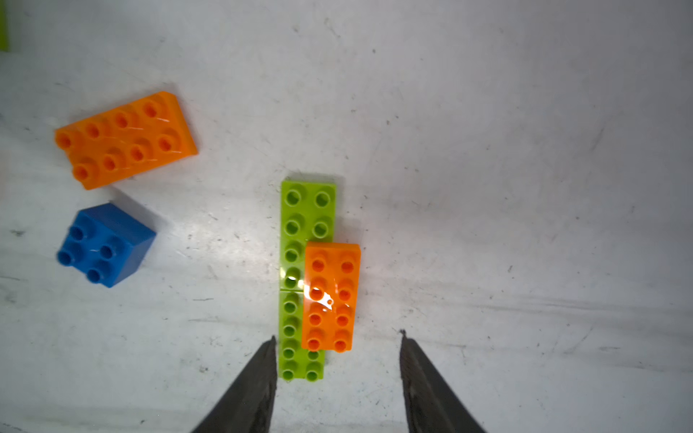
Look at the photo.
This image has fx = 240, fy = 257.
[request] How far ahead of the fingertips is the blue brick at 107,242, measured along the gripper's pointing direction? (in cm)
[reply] Approximately 4.4 cm
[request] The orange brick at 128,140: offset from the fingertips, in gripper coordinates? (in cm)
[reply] 11.2 cm to the left, then 6.4 cm up, then 6.6 cm forward
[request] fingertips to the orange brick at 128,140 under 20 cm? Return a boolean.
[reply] True
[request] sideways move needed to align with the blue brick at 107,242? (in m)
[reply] 0.124 m to the left
